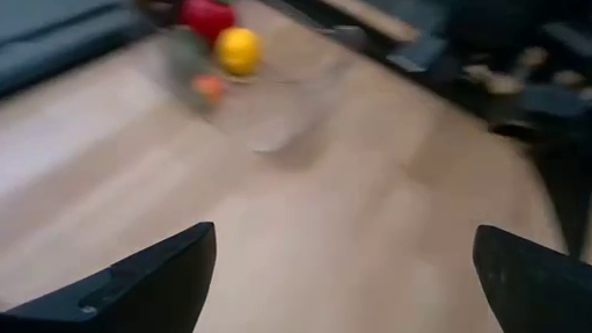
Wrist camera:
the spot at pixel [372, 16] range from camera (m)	0.70
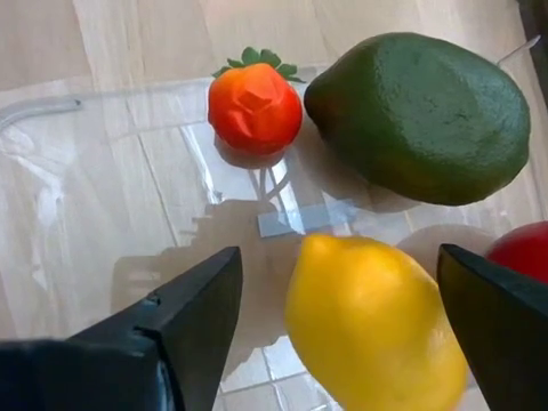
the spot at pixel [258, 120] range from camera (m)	0.12
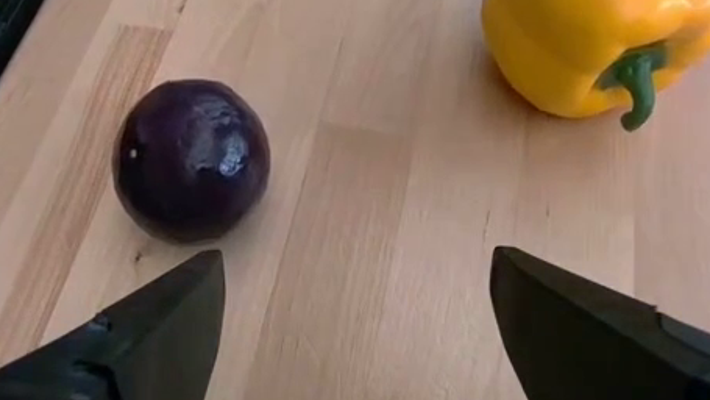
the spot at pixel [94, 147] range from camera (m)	0.24
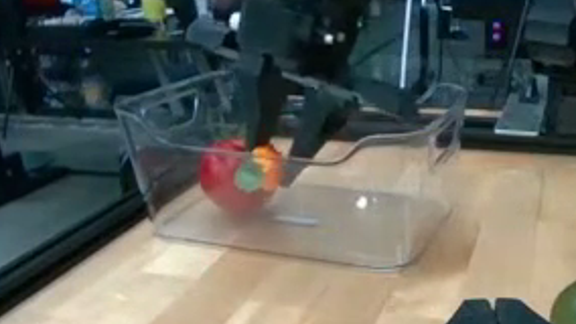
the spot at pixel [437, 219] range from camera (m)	0.53
